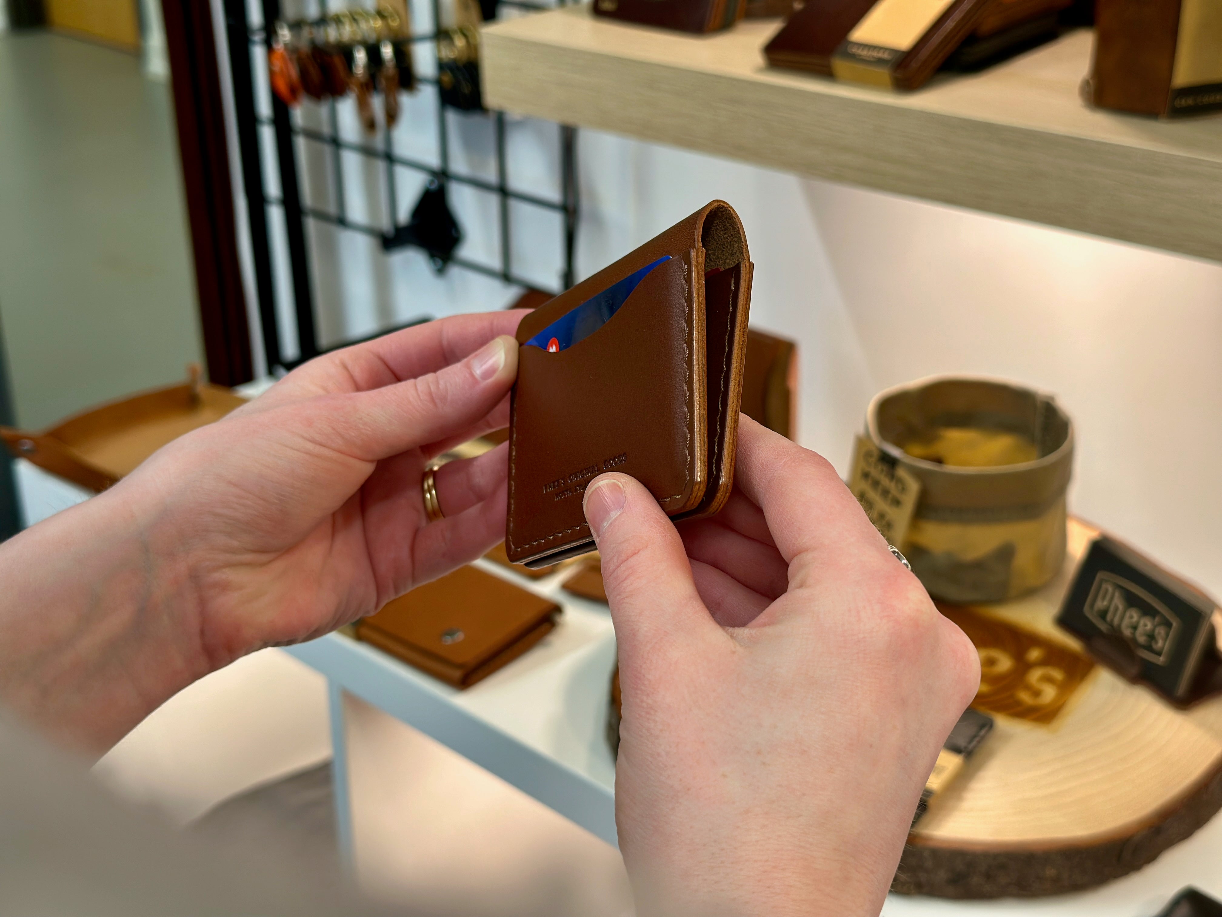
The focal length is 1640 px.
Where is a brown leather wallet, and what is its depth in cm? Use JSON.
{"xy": [633, 388], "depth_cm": 49.4}
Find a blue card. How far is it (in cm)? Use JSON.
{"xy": [589, 313], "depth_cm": 51.9}
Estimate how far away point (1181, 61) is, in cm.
51.6
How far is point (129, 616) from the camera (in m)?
0.55
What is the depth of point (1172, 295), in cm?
71.3
